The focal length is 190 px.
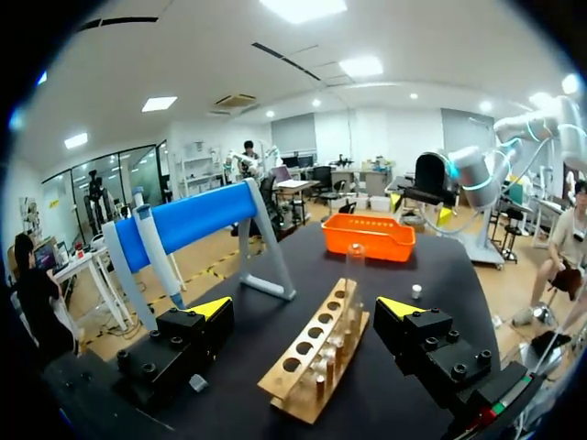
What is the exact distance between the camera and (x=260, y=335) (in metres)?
0.33

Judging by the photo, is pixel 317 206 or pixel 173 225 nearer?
pixel 173 225

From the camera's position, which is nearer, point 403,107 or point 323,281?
point 323,281

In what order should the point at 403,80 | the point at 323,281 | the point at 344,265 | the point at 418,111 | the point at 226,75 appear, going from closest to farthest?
the point at 323,281 < the point at 344,265 < the point at 226,75 < the point at 403,80 < the point at 418,111

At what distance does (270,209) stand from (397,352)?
6.131 ft

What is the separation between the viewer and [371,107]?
4.14 meters

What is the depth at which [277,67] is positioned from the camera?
7.157 ft

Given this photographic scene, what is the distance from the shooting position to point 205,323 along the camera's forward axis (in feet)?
0.23

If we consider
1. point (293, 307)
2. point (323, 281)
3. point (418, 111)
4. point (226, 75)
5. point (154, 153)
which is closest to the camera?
point (293, 307)

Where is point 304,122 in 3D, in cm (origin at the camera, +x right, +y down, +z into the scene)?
(1.8, -332.9, 538.2)

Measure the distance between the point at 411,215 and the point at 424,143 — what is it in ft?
10.05

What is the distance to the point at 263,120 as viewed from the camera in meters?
5.41

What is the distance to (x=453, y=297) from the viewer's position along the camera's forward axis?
1.136ft

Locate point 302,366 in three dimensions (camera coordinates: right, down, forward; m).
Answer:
(-0.001, 0.160, 0.188)

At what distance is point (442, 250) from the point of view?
1.829ft

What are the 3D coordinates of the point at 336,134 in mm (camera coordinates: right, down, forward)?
(940, -2752, 5079)

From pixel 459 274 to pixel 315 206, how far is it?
370.7 cm

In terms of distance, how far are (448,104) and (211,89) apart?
200.86 inches

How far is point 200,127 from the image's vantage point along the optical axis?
12.972ft

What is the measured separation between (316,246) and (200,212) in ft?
1.53

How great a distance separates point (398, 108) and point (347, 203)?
120.11 inches

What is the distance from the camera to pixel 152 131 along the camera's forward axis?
3490mm

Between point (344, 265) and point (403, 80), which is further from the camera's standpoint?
point (403, 80)
